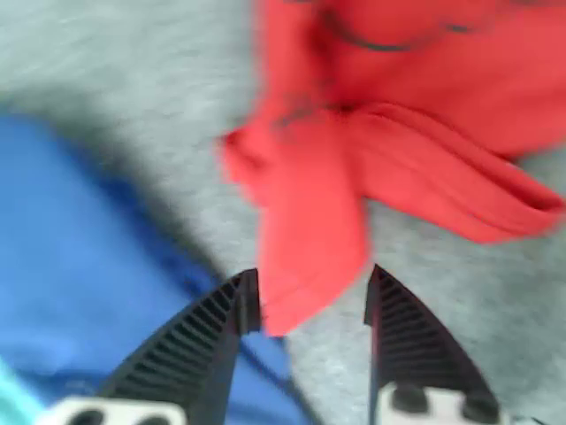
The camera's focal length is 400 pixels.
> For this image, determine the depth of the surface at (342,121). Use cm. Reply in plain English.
Measured from the camera, the surface at (342,121) is 19.5 centimetres away.
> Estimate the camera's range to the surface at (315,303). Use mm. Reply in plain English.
The surface at (315,303) is at a depth of 212 millimetres.
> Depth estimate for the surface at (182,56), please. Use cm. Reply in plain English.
The distance from the camera to the surface at (182,56) is 21.7 centimetres.
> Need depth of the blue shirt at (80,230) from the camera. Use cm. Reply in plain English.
The estimated depth of the blue shirt at (80,230) from the camera is 19.0 centimetres.
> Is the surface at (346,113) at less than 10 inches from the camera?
yes
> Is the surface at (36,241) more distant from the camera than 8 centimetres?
yes
